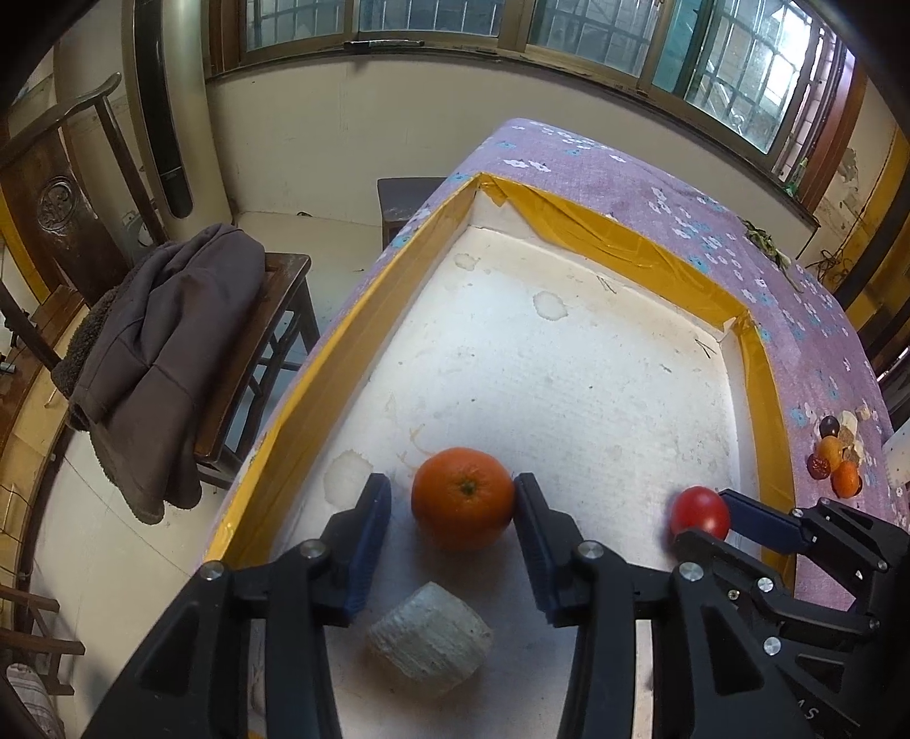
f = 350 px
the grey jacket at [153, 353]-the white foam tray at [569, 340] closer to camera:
the white foam tray
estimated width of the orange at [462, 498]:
3 cm
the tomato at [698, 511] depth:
12 cm
